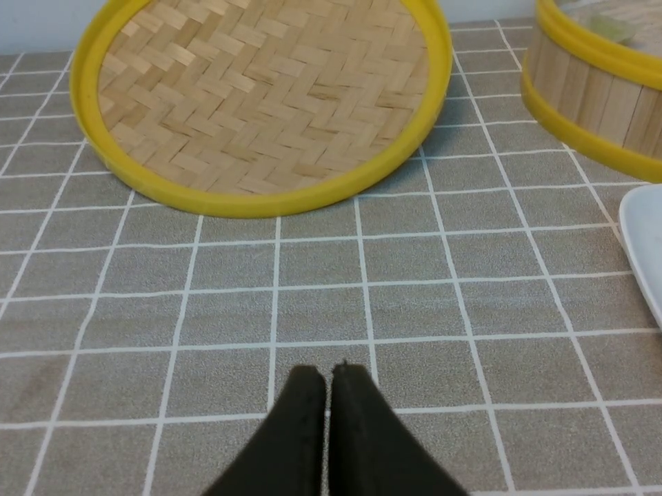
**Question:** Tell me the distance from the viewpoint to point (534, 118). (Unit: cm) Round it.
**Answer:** I'd estimate 45 centimetres.

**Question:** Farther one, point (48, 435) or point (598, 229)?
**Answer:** Point (598, 229), I'd say.

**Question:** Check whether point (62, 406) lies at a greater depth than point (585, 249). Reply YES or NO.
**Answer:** NO

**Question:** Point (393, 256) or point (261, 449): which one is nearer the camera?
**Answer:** Point (261, 449).

